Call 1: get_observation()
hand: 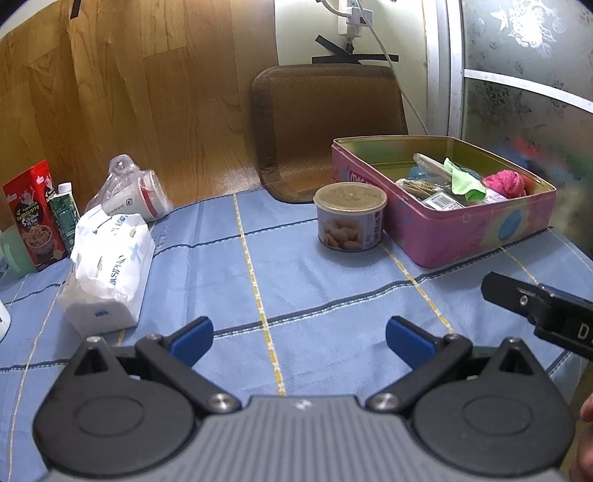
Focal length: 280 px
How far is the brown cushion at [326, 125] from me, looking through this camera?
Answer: About 0.503 m.
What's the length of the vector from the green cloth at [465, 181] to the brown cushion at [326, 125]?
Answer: About 0.302 m.
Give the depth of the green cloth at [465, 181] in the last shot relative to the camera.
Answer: About 0.307 m.
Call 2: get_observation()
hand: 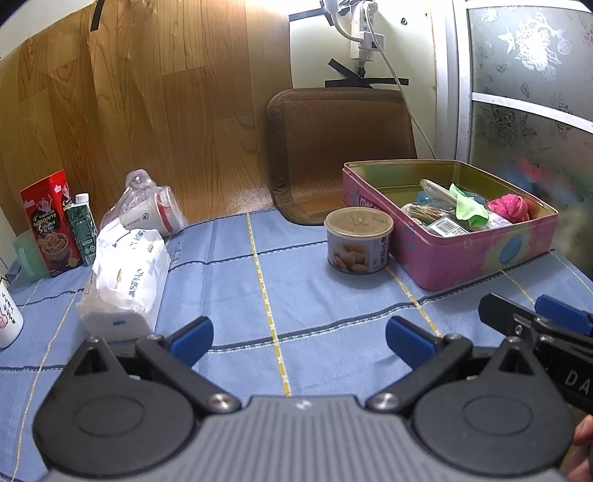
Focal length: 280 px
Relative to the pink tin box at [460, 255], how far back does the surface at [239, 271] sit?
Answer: About 0.075 m.
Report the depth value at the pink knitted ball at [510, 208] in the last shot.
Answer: About 0.359 m.
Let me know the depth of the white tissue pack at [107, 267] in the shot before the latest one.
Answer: About 0.219 m.
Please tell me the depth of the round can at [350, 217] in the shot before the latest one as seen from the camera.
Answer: About 0.276 m.
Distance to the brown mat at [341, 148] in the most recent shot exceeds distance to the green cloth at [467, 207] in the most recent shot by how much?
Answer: About 0.210 m.
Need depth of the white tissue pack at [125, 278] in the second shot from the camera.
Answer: About 0.243 m.
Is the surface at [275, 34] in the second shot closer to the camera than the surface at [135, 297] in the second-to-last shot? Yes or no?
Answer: No.
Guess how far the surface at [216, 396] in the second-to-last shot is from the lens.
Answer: About 0.064 m.
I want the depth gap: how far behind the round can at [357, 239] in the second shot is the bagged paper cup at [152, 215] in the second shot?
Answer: About 0.121 m.
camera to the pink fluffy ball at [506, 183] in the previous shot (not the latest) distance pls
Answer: About 0.345 m.
